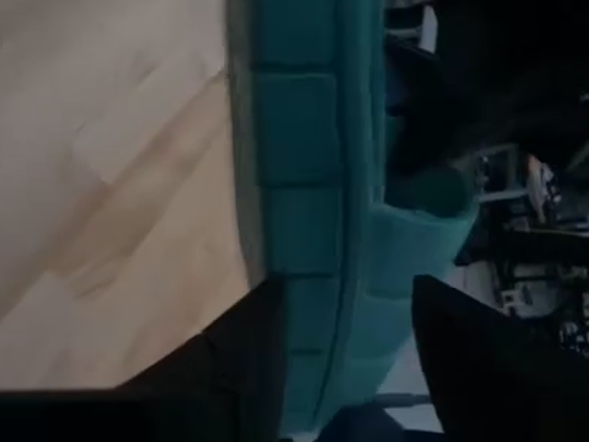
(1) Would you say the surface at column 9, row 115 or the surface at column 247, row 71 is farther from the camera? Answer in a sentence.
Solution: The surface at column 9, row 115 is the more distant one.
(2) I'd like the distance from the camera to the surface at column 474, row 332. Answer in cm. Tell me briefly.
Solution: 7.4 cm or so.
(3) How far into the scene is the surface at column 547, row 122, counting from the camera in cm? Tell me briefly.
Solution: Looks like 19.6 cm.
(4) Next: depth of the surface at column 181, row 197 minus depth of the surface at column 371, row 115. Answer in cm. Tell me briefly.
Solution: About 34.5 cm further away.
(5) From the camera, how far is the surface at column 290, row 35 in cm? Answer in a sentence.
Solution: The camera is 9.8 cm from the surface at column 290, row 35.
